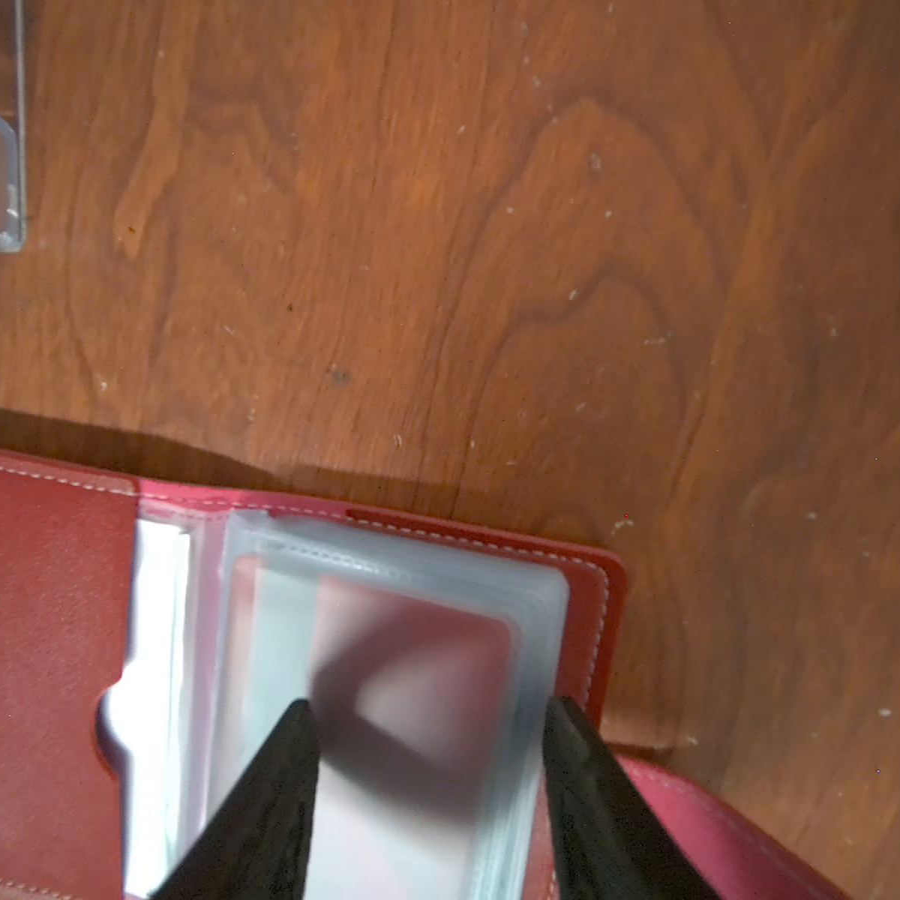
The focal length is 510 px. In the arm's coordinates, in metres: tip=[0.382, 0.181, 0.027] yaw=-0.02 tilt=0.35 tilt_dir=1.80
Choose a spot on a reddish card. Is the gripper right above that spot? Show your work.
Reddish card: pixel (418, 647)
Where the gripper would land: (424, 726)
Gap right in the image ≈ -0.001 m
Gap up in the image ≈ 0.015 m
Image right, in the arm's axes = (cos(yaw), sin(yaw)) = (cos(-0.02), sin(-0.02)) = (1.000, -0.020)
Image up, in the arm's axes = (-sin(yaw), cos(yaw)) = (0.020, 1.000)
Move = gap right × image right + gap up × image up = -0.001 × (1.000, -0.020) + 0.015 × (0.020, 1.000) = (-0.001, 0.015) m
Target = tip + move = (0.382, 0.181) + (-0.001, 0.015) = (0.381, 0.196) m
Distance to move = √((-0.001)² + 0.015²) = 0.015 m
Lined up (within 0.02 m)? 0.015 < 0.02, so yes
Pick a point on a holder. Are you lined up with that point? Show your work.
Holder: pixel (5, 647)
Where the gripper would land: (424, 726)
Gap right in the image ≈ -0.093 m
Gap up in the image ≈ 0.006 m
Image right, in the arm's axes = (cos(yaw), sin(yaw)) = (cos(-0.02), sin(-0.02)) = (1.000, -0.020)
Image up, in the arm's axes = (-sin(yaw), cos(yaw)) = (0.020, 1.000)
Move = gap right × image right + gap up × image up = -0.093 × (1.000, -0.020) + 0.006 × (0.020, 1.000) = (-0.093, 0.008) m
Target = tip + move = (0.382, 0.181) + (-0.093, 0.008) = (0.289, 0.189) m
Distance to move = √((-0.093)² + 0.008²) = 0.093 m
Lined up (within 0.02 m)? 0.093 ≥ 0.02, so no
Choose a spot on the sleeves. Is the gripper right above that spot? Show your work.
Sleeves: pixel (395, 568)
Where the gripper would land: (424, 726)
Gap right in the image ≈ -0.006 m
Gap up in the image ≈ 0.028 m
Image right, in the arm's axes = (cos(yaw), sin(yaw)) = (cos(-0.02), sin(-0.02)) = (1.000, -0.020)
Image up, in the arm's axes = (-sin(yaw), cos(yaw)) = (0.020, 1.000)
Move = gap right × image right + gap up × image up = -0.006 × (1.000, -0.020) + 0.028 × (0.020, 1.000) = (-0.005, 0.028) m
Target = tip + move = (0.382, 0.181) + (-0.005, 0.028) = (0.377, 0.209) m
Distance to move = √((-0.005)² + 0.028²) = 0.028 m
Lined up (within 0.02 m)? 0.028 ≥ 0.02, so no
